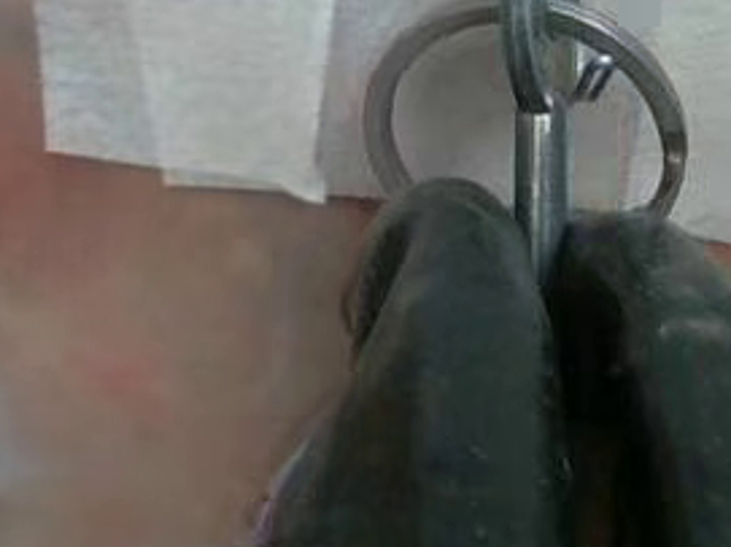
**Question:** Estimate how far from the lens the spot at (157,9) is. No need to be exact. Say it as you would aloud.
**Answer:** Twelve centimetres

**Question:** I want to know how far the spot at (567,41) is from the spot at (157,9). No need to be exact. Say it as you would aloud.
**Answer:** Five centimetres

**Question:** How much farther away does the spot at (227,427) sit than the spot at (6,14)? No need to be exact. Say it as you would aloud.
**Answer:** Four centimetres

**Question:** Find the distance between the spot at (637,260) and the camera. No need to be exact. Say it as you would aloud.
**Answer:** Nine centimetres

